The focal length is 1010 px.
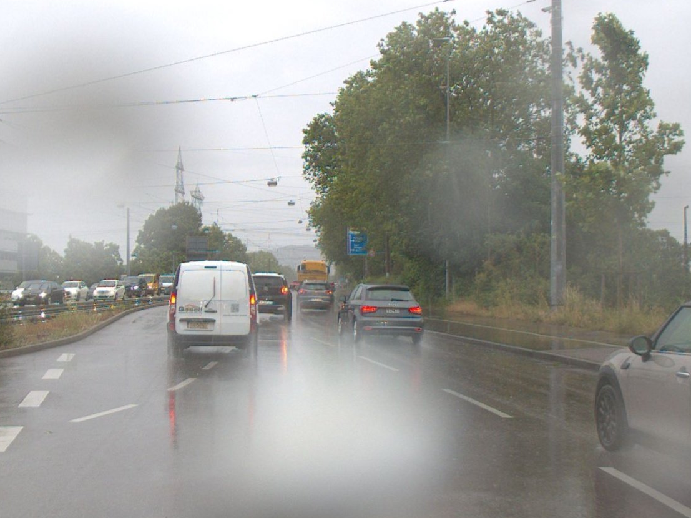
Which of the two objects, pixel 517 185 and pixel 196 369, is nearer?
pixel 196 369

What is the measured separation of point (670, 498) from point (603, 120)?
23.5 metres

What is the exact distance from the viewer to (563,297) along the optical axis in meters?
33.0

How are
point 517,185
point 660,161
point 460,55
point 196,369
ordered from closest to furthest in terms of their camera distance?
point 196,369 → point 660,161 → point 517,185 → point 460,55

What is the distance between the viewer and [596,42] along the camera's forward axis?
29.6 m

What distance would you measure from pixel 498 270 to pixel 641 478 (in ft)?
102

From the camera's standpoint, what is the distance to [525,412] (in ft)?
39.2

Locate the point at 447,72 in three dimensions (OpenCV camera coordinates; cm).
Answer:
(480, -839, 4818)

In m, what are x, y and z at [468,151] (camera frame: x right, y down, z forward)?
(5.37, -4.47, 44.70)

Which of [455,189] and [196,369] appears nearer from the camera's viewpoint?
[196,369]

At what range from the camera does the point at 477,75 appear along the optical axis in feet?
161

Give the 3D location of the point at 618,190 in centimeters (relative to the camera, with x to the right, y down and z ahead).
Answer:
(780, -187, 2960)

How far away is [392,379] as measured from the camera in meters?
23.8

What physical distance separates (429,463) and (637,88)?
22107mm

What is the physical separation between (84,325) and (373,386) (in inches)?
314

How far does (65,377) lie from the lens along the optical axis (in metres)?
14.7

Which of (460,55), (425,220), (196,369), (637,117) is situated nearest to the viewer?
(196,369)

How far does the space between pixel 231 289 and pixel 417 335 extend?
7344mm

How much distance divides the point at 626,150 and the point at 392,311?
9291 millimetres

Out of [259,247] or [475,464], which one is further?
[259,247]

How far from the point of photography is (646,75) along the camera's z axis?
97.0 feet

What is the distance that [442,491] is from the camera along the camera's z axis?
7515mm

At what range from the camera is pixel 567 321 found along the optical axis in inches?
1195
